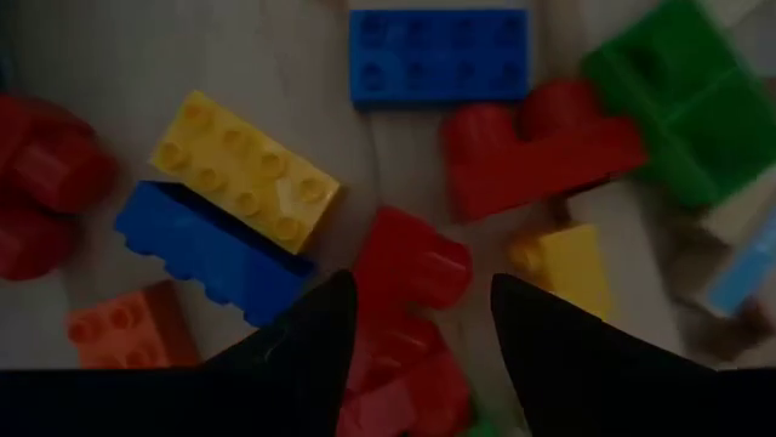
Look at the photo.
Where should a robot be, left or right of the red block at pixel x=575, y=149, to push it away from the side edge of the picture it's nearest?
right

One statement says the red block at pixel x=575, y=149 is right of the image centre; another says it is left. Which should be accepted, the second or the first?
the first

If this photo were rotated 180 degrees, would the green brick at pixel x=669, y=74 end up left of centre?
yes

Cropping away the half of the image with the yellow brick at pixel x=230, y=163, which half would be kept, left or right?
right

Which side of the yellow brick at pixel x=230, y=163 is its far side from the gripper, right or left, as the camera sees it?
left

